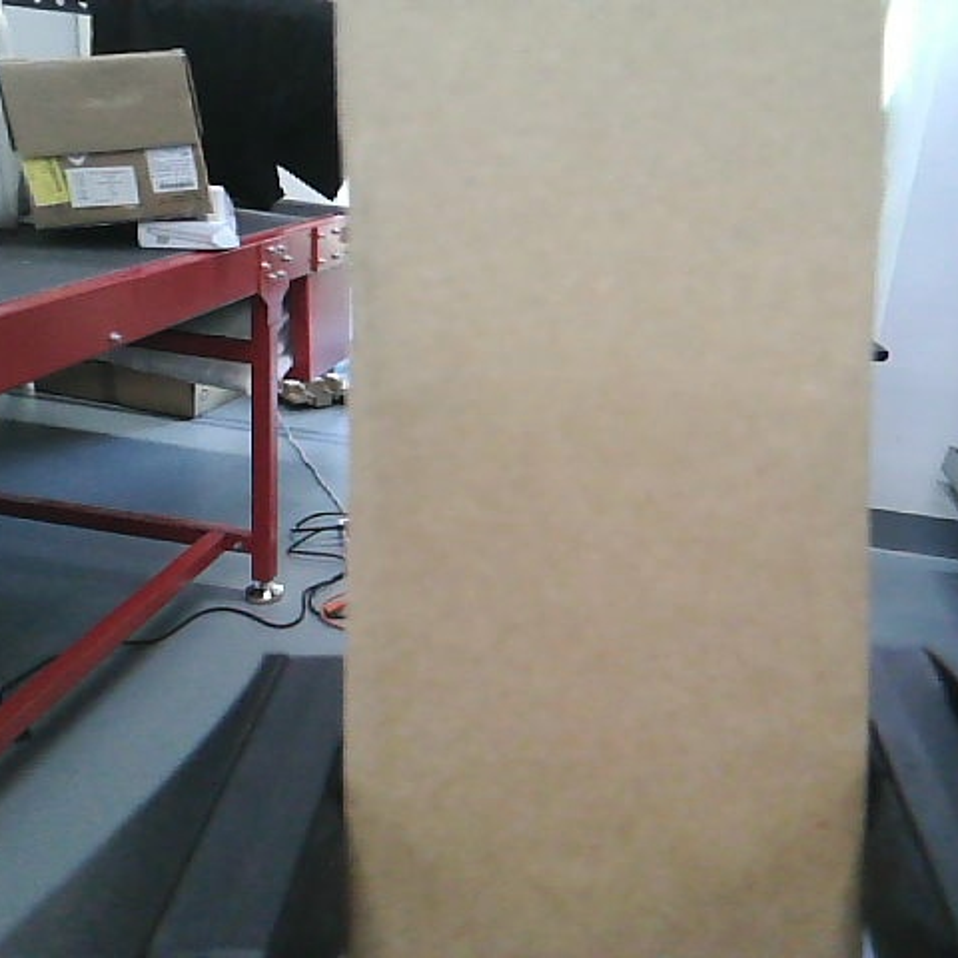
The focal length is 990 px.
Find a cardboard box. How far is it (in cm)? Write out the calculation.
Location: (613, 479)
Endpoints: (352, 479), (865, 479)
Size in the image = 865 - 352 = 513 px
Actual size ≈ 4.3 cm
Distance from the camera = focal length * actual size / size in the image = 990 * 4.3 / 513 = 8.3 cm
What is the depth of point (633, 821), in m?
0.09
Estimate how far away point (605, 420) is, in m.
0.09
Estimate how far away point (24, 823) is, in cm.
147.1
